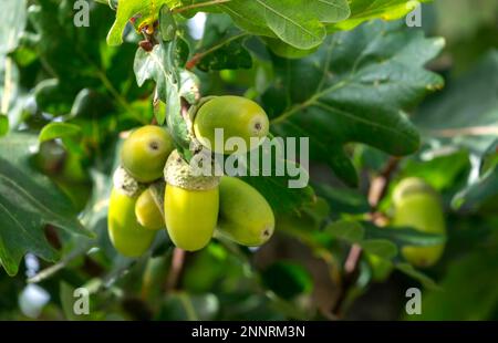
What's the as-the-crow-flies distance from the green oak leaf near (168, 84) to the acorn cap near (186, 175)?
2.4 cm
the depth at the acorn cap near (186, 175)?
40.7 cm
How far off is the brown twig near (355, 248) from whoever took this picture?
59.6 cm
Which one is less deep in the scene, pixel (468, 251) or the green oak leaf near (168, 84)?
the green oak leaf near (168, 84)
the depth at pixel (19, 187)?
47.2 cm
